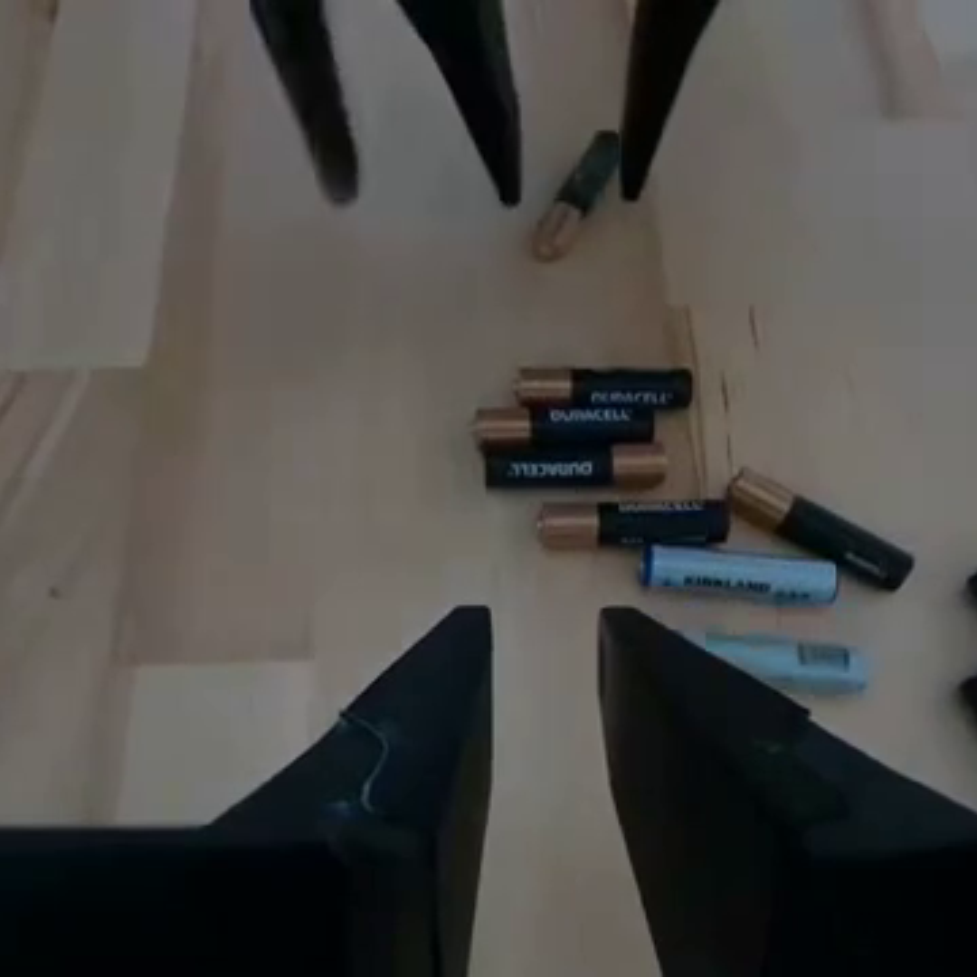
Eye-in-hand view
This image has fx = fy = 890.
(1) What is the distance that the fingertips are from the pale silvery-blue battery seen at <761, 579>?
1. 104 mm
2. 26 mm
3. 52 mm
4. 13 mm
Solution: 1
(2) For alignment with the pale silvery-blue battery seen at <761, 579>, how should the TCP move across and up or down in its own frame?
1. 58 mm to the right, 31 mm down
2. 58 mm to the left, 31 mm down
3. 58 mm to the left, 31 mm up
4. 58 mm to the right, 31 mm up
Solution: 1
